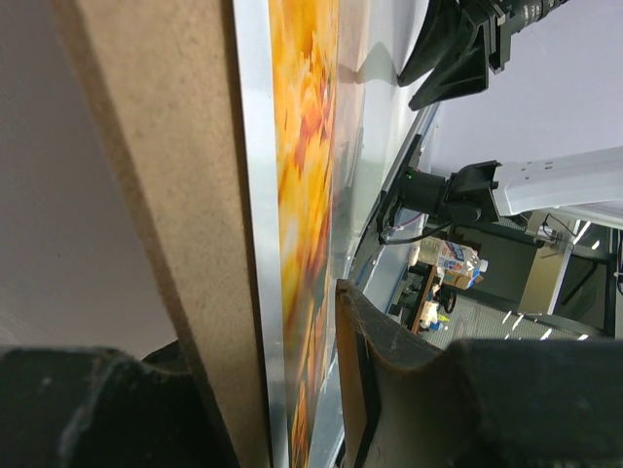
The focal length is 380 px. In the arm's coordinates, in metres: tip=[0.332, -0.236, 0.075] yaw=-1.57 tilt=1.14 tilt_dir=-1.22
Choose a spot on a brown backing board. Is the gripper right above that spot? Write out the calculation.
Brown backing board: pixel (139, 63)
Spot straight below the gripper: (184, 245)
Gap right in the image: about -0.070 m
Gap up in the image: about 0.088 m
Image right, in the arm's axes = (cos(yaw), sin(yaw)) = (cos(-1.57), sin(-1.57)) = (0.001, -1.000)
Image up, in the arm's axes = (-sin(yaw), cos(yaw)) = (1.000, 0.001)
Move = gap right * image right + gap up * image up = -0.070 * (0.001, -1.000) + 0.088 * (1.000, 0.001) = (0.088, 0.070) m
Target = tip + move = (0.332, -0.236) + (0.088, 0.070) = (0.420, -0.166) m
Length of the move = sqrt(0.088^2 + 0.070^2) = 0.112 m
Lined up (within 0.02 m)? 0.112 >= 0.02, so no
